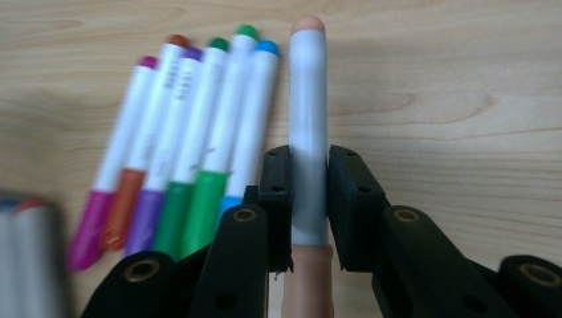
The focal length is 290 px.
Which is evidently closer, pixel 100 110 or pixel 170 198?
pixel 170 198

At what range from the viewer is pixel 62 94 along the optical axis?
217 mm

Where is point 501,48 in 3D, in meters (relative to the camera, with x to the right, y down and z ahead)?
(0.106, -0.053, 0.137)

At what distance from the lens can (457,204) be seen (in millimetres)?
128

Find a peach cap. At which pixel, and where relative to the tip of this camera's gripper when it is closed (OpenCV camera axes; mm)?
[308,280], offset (0, 31, -24)

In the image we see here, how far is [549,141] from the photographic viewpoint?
0.405ft

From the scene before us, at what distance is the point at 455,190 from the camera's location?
5.10 inches

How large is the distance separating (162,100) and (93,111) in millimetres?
71

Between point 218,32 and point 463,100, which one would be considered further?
point 218,32

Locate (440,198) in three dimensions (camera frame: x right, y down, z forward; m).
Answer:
(0.073, 0.018, 0.131)

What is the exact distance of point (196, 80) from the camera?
0.168 meters

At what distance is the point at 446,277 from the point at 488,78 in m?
0.123

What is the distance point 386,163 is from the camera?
5.53 inches

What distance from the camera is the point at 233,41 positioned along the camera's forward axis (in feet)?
0.545

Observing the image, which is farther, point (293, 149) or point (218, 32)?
point (218, 32)

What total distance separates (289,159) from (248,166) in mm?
54

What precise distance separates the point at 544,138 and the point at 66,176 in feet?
0.897

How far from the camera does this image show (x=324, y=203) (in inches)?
3.77
